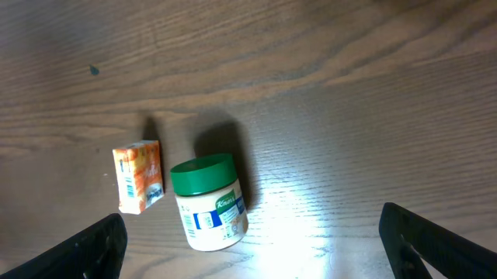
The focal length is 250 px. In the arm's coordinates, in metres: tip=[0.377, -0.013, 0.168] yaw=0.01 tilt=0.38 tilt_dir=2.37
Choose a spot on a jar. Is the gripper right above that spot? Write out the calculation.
Jar: pixel (204, 177)
Going straight down, the gripper lands at: (293, 145)
Error right in the picture ≈ -0.074 m
Error up in the picture ≈ -0.023 m
Picture right, in the arm's axes = (cos(yaw), sin(yaw)) = (cos(0.01), sin(0.01)) = (1.000, 0.010)
Picture up, in the arm's axes = (-sin(yaw), cos(yaw)) = (-0.010, 1.000)
Move = error right * picture right + error up * picture up = -0.074 * (1.000, 0.010) + (-0.023) * (-0.010, 1.000) = (-0.074, -0.024) m
Goal = tip + move = (0.377, -0.013) + (-0.074, -0.024) = (0.303, -0.037) m
Distance to move = sqrt((-0.074)^2 + (-0.024)^2) = 0.078 m
Lined up (within 0.02 m)? 0.078 >= 0.02, so no
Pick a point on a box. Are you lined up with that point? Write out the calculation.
Box: pixel (137, 158)
Going straight down, the gripper lands at: (293, 145)
Error right in the picture ≈ -0.165 m
Error up in the picture ≈ -0.017 m
Picture right, in the arm's axes = (cos(yaw), sin(yaw)) = (cos(0.01), sin(0.01)) = (1.000, 0.010)
Picture up, in the arm's axes = (-sin(yaw), cos(yaw)) = (-0.010, 1.000)
Move = error right * picture right + error up * picture up = -0.165 * (1.000, 0.010) + (-0.017) * (-0.010, 1.000) = (-0.165, -0.019) m
Goal = tip + move = (0.377, -0.013) + (-0.165, -0.019) = (0.212, -0.032) m
Distance to move = sqrt((-0.165)^2 + (-0.019)^2) = 0.166 m
Lined up (within 0.02 m)? 0.166 >= 0.02, so no
